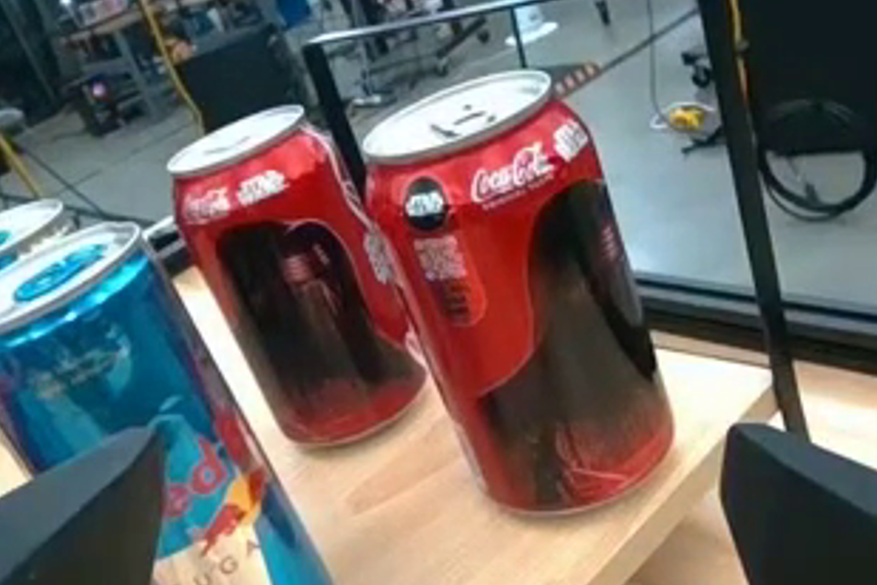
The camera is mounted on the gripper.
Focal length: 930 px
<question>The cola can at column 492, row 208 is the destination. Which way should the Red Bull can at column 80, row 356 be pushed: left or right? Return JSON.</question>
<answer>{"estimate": "right"}</answer>
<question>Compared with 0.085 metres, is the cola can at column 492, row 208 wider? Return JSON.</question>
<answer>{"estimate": false}</answer>
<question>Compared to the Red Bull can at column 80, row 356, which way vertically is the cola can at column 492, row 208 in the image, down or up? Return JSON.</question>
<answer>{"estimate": "up"}</answer>
